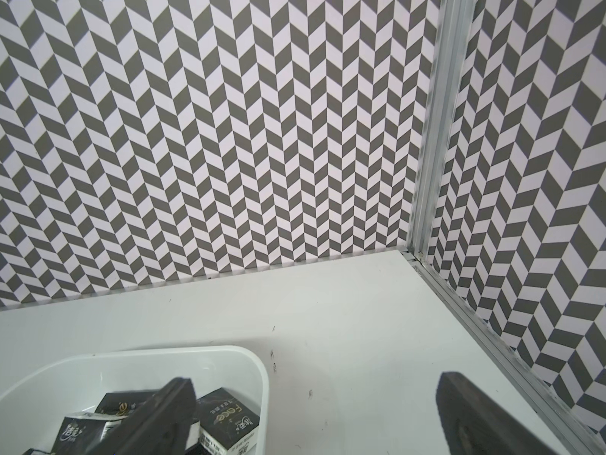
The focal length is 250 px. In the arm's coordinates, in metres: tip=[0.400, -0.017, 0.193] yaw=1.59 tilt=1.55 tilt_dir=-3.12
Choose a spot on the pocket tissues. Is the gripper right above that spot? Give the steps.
Pocket tissues: pixel (227, 425)
Spot straight below the gripper: below the image
Offset right in the image ≈ -0.074 m
Offset up in the image ≈ 0.069 m
Image right, in the arm's axes = (cos(yaw), sin(yaw)) = (cos(1.59), sin(1.59)) = (-0.019, 1.000)
Image up, in the arm's axes = (-sin(yaw), cos(yaw)) = (-1.000, -0.019)
Move = offset right * image right + offset up * image up = -0.074 * (-0.019, 1.000) + 0.069 * (-1.000, -0.019) = (-0.068, -0.075) m
New position = tip + move = (0.400, -0.017) + (-0.068, -0.075) = (0.332, -0.092) m
Length of the move = sqrt((-0.068)^2 + (-0.075)^2) = 0.101 m
Lined up (within 0.02 m)? 0.101 >= 0.02, so no
